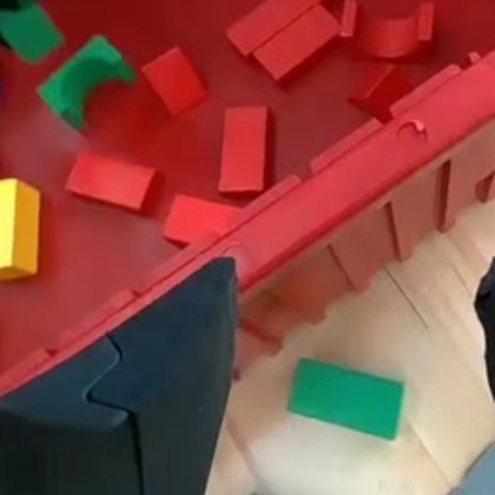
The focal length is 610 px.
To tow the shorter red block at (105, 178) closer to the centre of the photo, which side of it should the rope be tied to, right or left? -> right
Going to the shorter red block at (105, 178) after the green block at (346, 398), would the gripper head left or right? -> left
